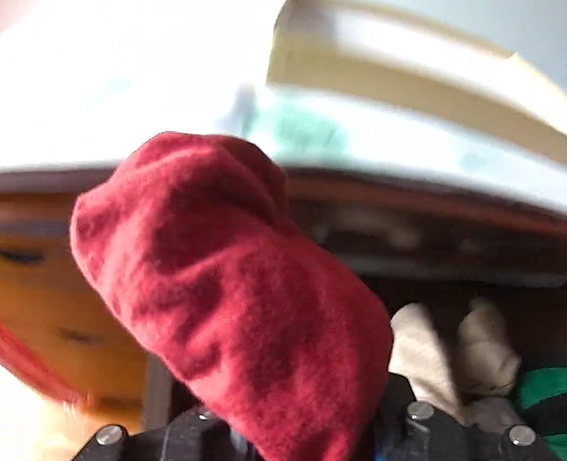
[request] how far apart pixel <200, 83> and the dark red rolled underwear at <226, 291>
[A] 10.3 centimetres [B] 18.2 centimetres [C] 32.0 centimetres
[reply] [B]
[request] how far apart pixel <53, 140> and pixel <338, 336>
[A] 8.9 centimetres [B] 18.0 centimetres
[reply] [B]
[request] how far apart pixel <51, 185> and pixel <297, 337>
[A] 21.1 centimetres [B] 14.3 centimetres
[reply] [B]
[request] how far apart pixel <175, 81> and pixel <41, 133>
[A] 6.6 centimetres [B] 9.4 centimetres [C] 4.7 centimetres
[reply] [B]
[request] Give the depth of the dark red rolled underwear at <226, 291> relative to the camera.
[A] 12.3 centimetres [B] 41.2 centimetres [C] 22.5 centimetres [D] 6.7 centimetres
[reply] [D]
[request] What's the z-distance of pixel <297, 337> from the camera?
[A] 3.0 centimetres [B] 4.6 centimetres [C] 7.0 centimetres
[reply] [C]
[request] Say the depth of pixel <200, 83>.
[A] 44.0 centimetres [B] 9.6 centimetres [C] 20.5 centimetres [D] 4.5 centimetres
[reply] [C]
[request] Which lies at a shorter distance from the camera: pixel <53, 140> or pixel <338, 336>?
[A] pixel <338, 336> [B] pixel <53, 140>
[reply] [A]
